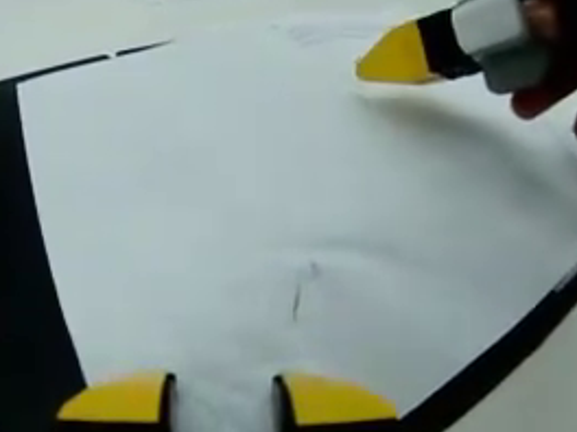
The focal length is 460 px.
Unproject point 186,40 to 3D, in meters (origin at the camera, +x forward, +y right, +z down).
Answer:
(0.321, -0.075, -0.132)

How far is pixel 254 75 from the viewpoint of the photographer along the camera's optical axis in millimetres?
274

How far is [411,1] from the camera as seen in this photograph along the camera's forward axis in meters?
0.497

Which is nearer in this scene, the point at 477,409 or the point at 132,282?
the point at 477,409

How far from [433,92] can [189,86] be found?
0.492 feet

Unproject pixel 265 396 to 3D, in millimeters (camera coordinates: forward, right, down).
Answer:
(123, -5, 51)

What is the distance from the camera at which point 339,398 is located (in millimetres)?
97

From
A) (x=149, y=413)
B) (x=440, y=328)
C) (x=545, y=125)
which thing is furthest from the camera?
(x=545, y=125)

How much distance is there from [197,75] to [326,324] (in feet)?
0.630

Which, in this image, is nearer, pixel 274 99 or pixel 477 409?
pixel 477 409

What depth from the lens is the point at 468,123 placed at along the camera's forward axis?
0.785ft

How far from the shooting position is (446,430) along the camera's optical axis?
4.74 inches

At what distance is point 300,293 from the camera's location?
15.1 centimetres

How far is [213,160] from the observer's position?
206 millimetres

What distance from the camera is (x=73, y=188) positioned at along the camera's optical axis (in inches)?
7.35

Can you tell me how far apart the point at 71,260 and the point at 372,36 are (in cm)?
28.5

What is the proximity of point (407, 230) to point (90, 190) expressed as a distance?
133 millimetres

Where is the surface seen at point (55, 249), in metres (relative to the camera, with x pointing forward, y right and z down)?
(0.159, -0.088, 0.015)

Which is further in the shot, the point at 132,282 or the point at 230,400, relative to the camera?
the point at 132,282

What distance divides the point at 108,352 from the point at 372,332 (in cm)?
8.1

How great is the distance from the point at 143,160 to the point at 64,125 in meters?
0.064

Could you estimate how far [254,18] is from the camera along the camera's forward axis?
39.1 centimetres

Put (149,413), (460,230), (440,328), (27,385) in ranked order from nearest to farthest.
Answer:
(149,413), (27,385), (440,328), (460,230)
